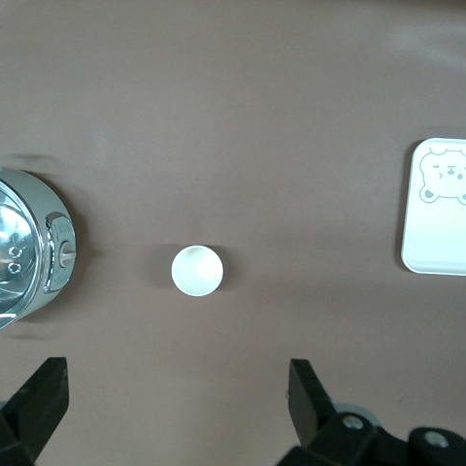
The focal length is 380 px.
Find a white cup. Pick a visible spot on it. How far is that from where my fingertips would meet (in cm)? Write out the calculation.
Where the fingertips would meet: at (178, 379), depth ≈ 16.4 cm
White cup: at (197, 266), depth ≈ 57.0 cm
Ahead = object depth - fingertip depth = 57.0 - 16.4 = 40.6 cm
Right of the fingertips ≈ 0.3 cm
Down from the fingertips ≈ -1.8 cm
Total distance = √(ahead² + right² + down²) = √(40.6² + 0.3² + (-1.8)²) = 40.6 cm
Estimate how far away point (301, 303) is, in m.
0.646
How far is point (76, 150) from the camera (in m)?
0.634
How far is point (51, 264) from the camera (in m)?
0.537
